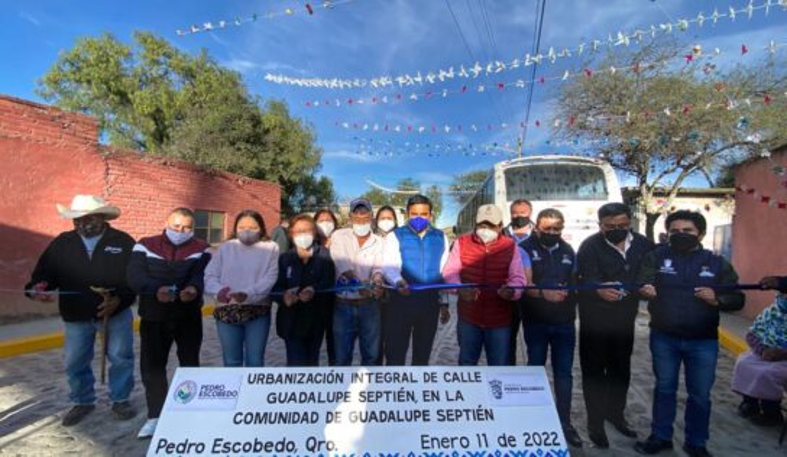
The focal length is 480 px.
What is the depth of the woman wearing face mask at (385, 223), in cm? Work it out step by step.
Opposite edges: (385, 205), (385, 236)
Real size ≈ 30.2 cm
Apparent size = 236 − 205 = 31 px
Distance = focal length × real size ÷ apparent size = 480 × 30.2 ÷ 31 = 467.6 cm
